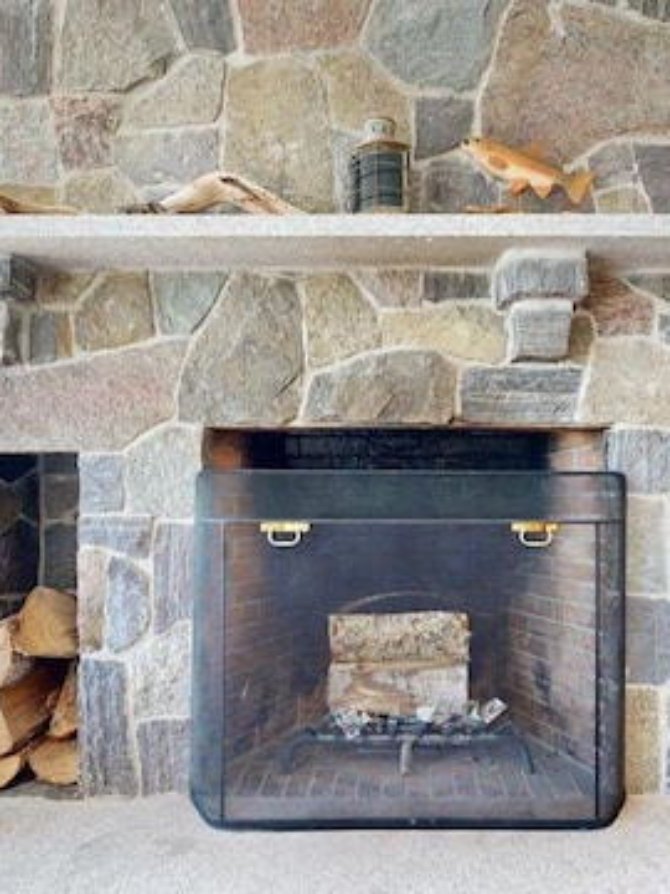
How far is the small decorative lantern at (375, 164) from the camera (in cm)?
161.4
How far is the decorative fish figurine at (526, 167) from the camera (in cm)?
159.1
